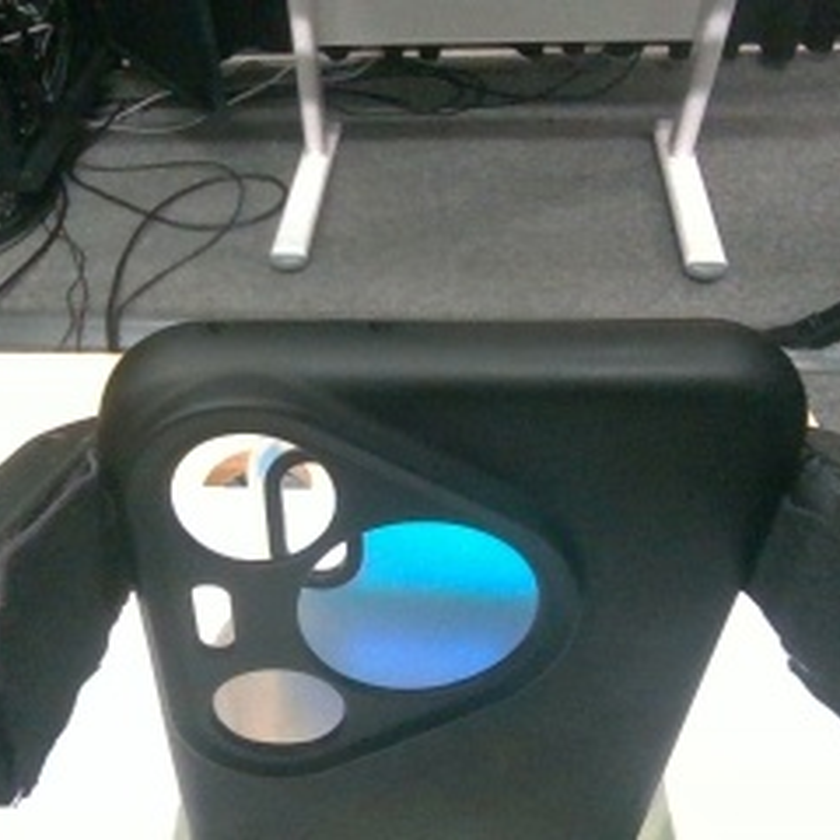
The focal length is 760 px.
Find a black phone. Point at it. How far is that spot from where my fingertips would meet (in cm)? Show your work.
Where the fingertips would meet: pixel (418, 462), depth ≈ 11.2 cm
Black phone: pixel (460, 579), depth ≈ 8.9 cm
Ahead = object depth - fingertip depth = 8.9 - 11.2 = -2.3 cm
Right of the fingertips ≈ 0.3 cm
Down from the fingertips ≈ 1.2 cm
Straight-line distance = √(ahead² + right² + down²) = √((-2.3)² + 0.3² + 1.2²) = 2.6 cm
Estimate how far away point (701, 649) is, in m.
0.092
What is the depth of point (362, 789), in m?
0.104
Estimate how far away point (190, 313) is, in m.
1.377
